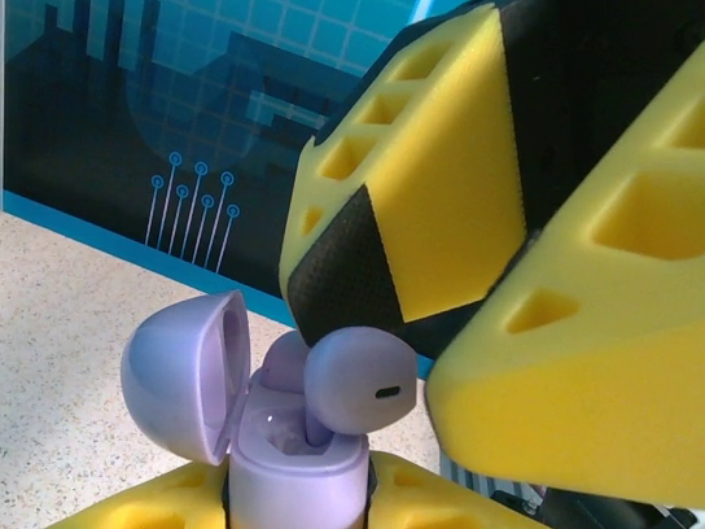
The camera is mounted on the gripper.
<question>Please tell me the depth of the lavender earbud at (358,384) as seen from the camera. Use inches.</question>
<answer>2.7 in</answer>
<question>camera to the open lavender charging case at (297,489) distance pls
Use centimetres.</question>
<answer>6.3 cm</answer>
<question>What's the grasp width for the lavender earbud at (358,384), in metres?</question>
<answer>0.016 m</answer>
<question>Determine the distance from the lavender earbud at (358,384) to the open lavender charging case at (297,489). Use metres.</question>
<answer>0.016 m</answer>
